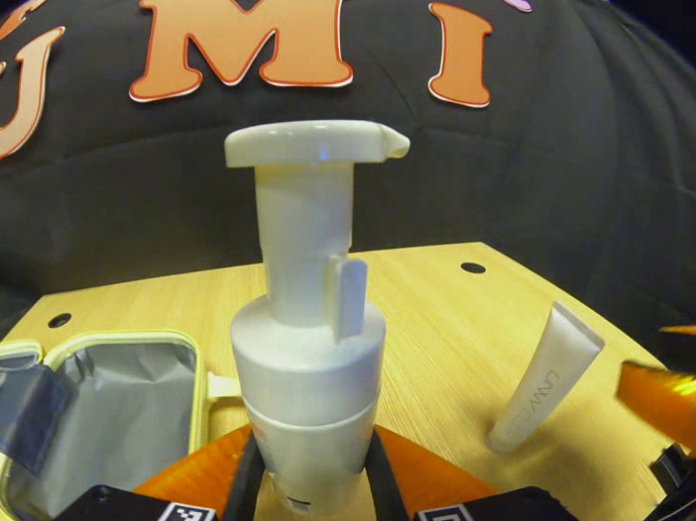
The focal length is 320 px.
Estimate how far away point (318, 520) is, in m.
0.210
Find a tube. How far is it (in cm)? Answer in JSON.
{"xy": [543, 377], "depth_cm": 19.2}
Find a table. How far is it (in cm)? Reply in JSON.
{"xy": [436, 332], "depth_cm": 45.0}
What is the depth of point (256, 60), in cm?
38.3
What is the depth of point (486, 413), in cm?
30.5
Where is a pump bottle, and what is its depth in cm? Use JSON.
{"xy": [307, 354], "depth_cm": 7.8}
